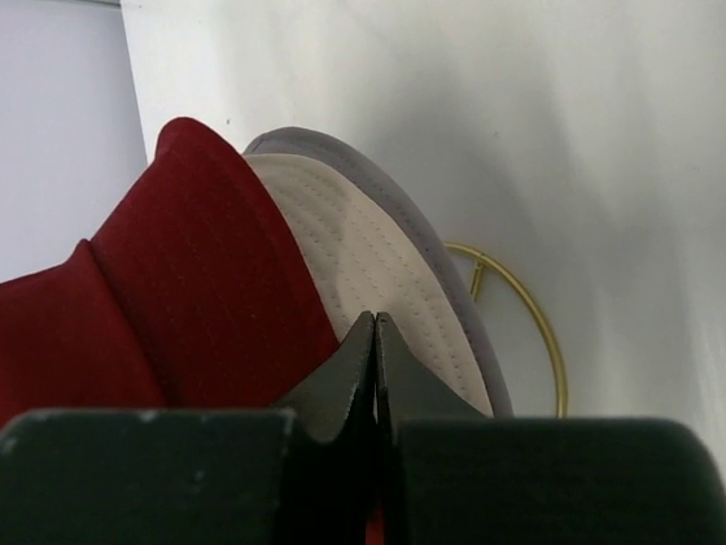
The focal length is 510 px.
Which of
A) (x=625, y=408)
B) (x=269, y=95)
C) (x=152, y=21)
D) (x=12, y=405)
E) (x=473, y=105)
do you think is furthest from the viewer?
(x=152, y=21)

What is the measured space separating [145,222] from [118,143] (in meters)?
0.77

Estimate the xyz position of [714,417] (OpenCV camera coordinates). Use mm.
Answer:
(132, 54, 184)

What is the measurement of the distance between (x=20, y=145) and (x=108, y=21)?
0.829 feet

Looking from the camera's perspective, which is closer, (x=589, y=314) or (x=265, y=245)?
(x=265, y=245)

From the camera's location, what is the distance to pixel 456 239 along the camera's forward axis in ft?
0.91

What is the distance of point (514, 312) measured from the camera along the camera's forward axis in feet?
0.83

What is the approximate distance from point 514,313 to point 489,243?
3.8 centimetres

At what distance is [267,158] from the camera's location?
19.2 centimetres

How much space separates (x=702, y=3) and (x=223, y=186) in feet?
0.56

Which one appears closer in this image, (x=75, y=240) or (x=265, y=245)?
(x=265, y=245)

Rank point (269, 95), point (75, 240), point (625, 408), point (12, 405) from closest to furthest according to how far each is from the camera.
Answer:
point (12, 405), point (625, 408), point (269, 95), point (75, 240)

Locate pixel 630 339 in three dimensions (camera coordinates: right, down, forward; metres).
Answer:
(0.111, 0.028, 0.206)

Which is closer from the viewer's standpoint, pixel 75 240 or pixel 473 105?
pixel 473 105

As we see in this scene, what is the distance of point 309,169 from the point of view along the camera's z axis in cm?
17.8

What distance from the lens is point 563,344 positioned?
23.3cm

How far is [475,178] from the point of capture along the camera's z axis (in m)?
0.26

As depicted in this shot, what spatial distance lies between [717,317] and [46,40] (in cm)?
93.1

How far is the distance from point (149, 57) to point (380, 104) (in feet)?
1.76

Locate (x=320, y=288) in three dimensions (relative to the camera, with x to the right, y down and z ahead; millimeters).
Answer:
(-13, 5, 154)

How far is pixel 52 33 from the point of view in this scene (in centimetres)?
78.0

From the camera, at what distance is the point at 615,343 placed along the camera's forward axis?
21.2cm

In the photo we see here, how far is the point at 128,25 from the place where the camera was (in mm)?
771
